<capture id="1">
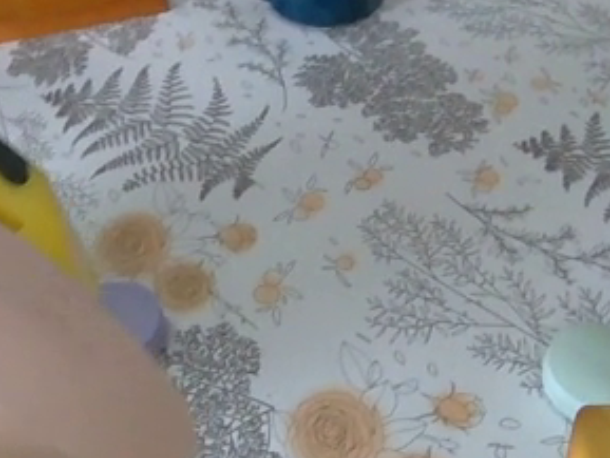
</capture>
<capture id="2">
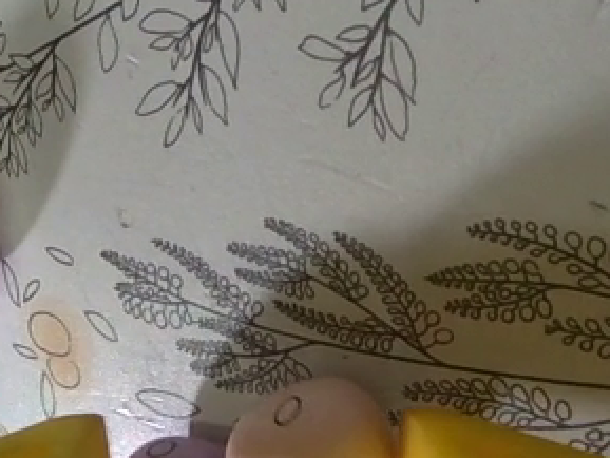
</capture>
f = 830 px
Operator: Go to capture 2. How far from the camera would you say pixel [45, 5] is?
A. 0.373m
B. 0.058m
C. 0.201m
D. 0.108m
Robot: D.
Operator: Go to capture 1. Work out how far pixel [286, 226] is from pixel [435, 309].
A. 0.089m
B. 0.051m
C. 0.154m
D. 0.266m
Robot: A.
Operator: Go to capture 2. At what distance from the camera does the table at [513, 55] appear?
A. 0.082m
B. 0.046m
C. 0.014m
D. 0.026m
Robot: A.
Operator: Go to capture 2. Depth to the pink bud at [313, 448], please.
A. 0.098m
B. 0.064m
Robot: A.
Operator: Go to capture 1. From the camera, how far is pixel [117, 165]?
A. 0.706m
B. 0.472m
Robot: B.
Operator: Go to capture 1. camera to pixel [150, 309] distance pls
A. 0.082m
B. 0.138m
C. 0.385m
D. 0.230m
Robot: C.
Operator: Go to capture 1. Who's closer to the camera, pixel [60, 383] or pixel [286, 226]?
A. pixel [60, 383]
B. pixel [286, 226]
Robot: A.
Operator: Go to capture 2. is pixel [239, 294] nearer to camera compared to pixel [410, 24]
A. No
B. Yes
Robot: A.
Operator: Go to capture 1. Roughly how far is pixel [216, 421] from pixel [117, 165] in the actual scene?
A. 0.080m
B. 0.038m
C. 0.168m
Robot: C.
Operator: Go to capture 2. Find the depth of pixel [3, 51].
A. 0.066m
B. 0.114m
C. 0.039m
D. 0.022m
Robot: B.
